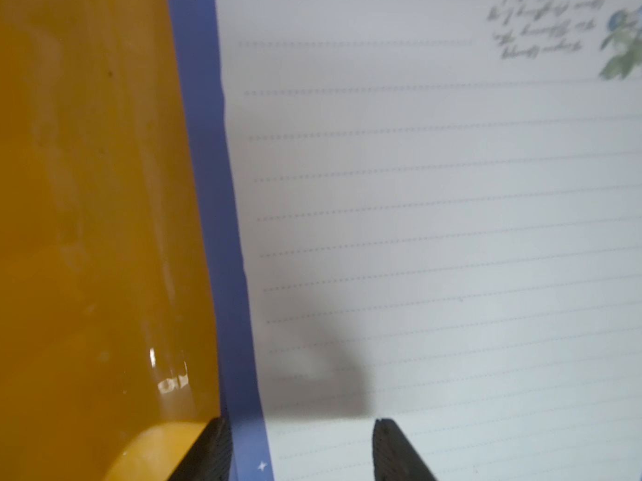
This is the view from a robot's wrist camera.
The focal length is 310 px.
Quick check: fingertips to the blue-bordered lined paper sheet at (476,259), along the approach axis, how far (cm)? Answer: 2.0 cm from the fingertips.
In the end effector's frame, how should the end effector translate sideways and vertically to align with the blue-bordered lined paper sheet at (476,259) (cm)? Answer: You'd move 5.3 cm to the right and 4.5 cm up.
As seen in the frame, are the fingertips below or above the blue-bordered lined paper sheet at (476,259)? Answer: The fingertips appear below the blue-bordered lined paper sheet at (476,259) in the frame.
